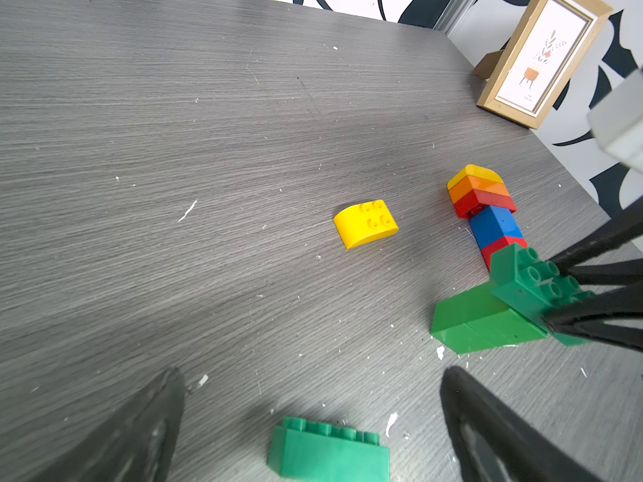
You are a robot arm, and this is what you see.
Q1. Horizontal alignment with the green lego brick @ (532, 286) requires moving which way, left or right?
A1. Looks like right.

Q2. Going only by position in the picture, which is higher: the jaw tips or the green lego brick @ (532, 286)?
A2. In the picture, the green lego brick @ (532, 286) appears higher than the jaw tips.

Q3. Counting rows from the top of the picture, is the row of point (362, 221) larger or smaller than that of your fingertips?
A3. The row number is smaller for point (362, 221).

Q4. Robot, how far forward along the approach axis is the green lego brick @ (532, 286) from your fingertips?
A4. 6.7 centimetres.

